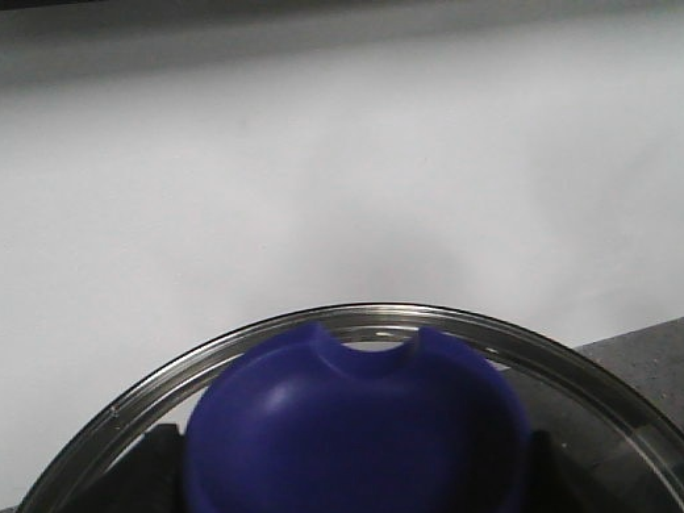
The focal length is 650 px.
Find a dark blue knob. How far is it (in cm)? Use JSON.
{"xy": [355, 476], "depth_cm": 11.8}
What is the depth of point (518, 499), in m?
0.104
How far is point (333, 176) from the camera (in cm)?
36.4
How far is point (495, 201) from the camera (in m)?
0.417
